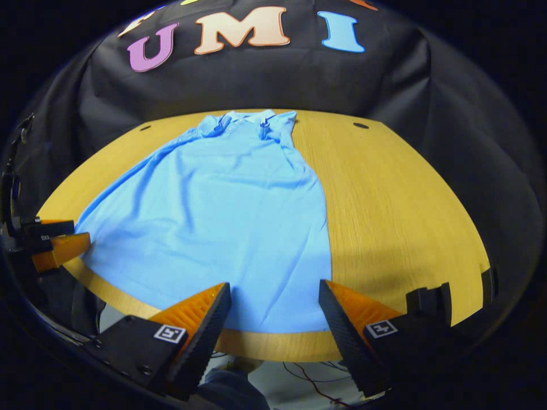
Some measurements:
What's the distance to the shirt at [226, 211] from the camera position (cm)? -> 22 cm
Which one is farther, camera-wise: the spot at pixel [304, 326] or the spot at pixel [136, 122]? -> the spot at pixel [136, 122]
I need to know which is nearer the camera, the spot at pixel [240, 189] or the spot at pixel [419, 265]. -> the spot at pixel [419, 265]
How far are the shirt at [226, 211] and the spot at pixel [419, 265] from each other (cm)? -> 25 cm
